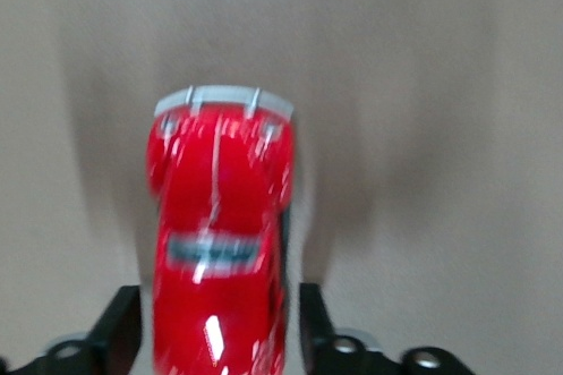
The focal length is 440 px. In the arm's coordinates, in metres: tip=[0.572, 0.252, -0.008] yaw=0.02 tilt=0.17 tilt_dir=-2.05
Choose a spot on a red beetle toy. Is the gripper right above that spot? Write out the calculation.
Red beetle toy: at (219, 260)
Where the gripper would land: (220, 305)
Gap right in the image ≈ 0.006 m
Gap up in the image ≈ 0.039 m
Image right, in the arm's axes = (cos(yaw), sin(yaw)) = (cos(0.02), sin(0.02)) = (1.000, 0.020)
Image up, in the arm's axes = (-sin(yaw), cos(yaw)) = (-0.020, 1.000)
Move = gap right × image right + gap up × image up = 0.006 × (1.000, 0.020) + 0.039 × (-0.020, 1.000) = (0.005, 0.039) m
New position = tip + move = (0.572, 0.252) + (0.005, 0.039) = (0.577, 0.291) m
Distance to move = √(0.005² + 0.039²) = 0.039 m
Lined up (within 0.02 m)? 0.039 ≥ 0.02, so no
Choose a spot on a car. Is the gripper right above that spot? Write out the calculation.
Car: at (219, 361)
Where the gripper would land: (220, 305)
Gap right in the image ≈ 0.005 m
Gap up in the image ≈ 0.010 m, after correcting for the viewing angle (in raw pixels, the point is below the landing spot)
Image right, in the arm's axes = (cos(yaw), sin(yaw)) = (cos(0.02), sin(0.02)) = (1.000, 0.020)
Image up, in the arm's axes = (-sin(yaw), cos(yaw)) = (-0.020, 1.000)
Move = gap right × image right + gap up × image up = 0.005 × (1.000, 0.020) + 0.010 × (-0.020, 1.000) = (0.005, 0.010) m
New position = tip + move = (0.572, 0.252) + (0.005, 0.010) = (0.577, 0.262) m
Distance to move = √(0.005² + 0.010²) = 0.011 m
Lined up (within 0.02 m)? 0.011 < 0.02, so yes
